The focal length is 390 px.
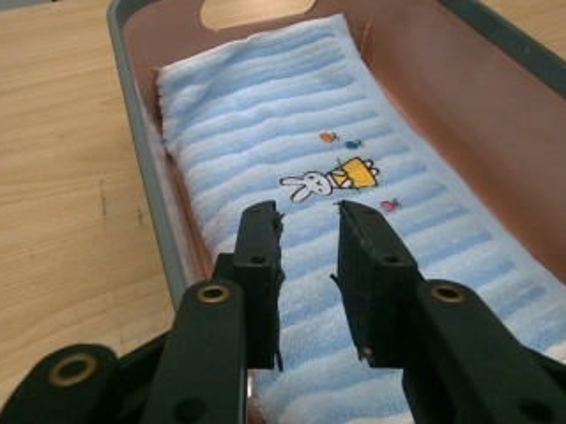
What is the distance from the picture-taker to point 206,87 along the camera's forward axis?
0.824 feet

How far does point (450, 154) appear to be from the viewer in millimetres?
256

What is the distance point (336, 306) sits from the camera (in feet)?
0.583

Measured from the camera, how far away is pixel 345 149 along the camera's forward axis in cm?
24.0

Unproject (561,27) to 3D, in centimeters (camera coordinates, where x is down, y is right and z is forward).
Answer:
(-17.5, 26.3, 37.0)

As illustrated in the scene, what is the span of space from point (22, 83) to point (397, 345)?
13.86 inches

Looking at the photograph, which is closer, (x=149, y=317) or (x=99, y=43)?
(x=149, y=317)

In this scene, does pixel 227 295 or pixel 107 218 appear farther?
pixel 107 218

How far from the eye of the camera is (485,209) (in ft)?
0.730

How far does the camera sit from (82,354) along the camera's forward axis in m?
0.059

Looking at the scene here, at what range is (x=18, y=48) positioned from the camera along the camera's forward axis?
13.08 inches

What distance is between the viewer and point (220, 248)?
7.65 inches

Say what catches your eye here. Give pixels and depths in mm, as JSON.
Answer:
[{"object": "folded blue striped towel", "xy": [313, 234], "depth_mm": 201}]

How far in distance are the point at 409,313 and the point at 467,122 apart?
19.7 cm

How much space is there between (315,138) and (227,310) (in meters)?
0.189

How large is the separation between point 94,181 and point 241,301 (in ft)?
0.706

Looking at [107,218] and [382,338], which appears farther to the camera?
[107,218]

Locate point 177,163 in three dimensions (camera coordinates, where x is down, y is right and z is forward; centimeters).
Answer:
(-3.0, -6.5, 23.6)
